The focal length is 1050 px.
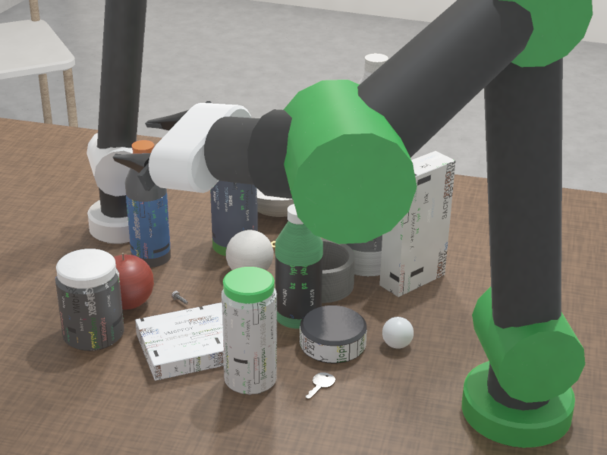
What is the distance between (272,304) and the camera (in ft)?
3.95

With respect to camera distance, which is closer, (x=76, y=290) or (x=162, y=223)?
(x=76, y=290)

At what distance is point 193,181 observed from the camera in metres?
0.90

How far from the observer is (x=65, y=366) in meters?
1.30

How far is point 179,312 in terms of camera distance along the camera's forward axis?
136.4cm

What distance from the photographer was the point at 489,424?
1.18 metres

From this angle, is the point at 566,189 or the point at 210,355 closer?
the point at 210,355

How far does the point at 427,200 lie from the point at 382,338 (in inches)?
7.63

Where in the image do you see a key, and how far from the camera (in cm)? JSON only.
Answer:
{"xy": [321, 383], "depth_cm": 127.3}

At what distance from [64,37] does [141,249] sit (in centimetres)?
333.8

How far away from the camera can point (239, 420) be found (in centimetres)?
121.8

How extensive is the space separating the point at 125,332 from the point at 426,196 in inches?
17.08

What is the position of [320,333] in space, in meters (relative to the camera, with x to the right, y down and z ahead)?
(0.021, 0.132, 1.308)

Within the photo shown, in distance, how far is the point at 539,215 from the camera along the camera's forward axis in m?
1.05

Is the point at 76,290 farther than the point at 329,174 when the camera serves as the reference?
Yes

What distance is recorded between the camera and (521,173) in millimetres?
1030

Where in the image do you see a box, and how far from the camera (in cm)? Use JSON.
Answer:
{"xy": [182, 340], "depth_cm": 131.0}

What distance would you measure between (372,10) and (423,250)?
361.9 centimetres

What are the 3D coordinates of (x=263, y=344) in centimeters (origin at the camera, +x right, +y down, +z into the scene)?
(-4.6, 13.6, 122.0)
